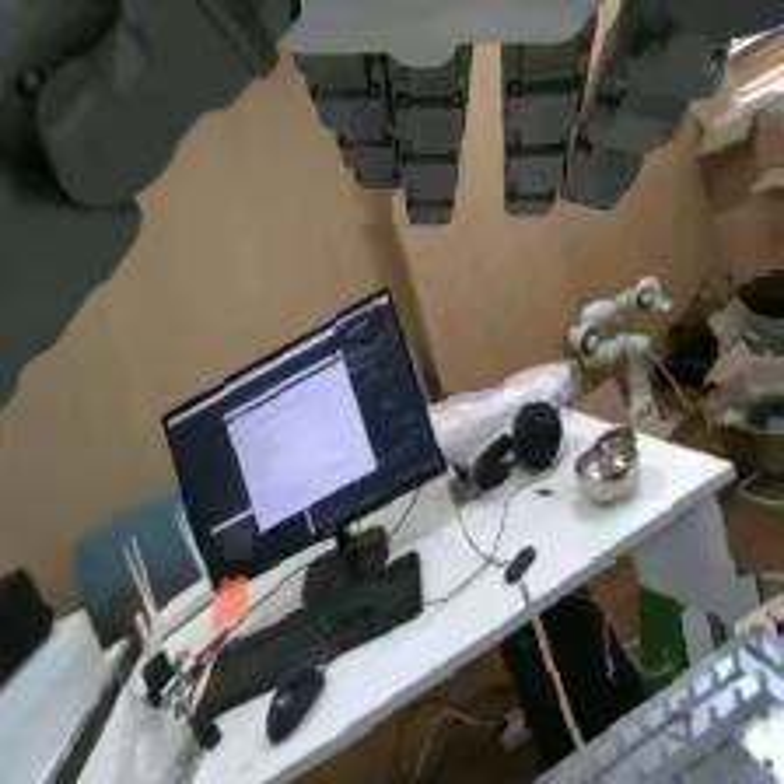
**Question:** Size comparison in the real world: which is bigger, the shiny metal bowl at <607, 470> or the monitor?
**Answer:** the monitor

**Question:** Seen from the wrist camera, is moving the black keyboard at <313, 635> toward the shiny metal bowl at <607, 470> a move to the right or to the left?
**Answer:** right

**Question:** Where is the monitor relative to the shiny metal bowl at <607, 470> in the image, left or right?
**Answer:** left

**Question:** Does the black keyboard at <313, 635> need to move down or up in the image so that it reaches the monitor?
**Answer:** up

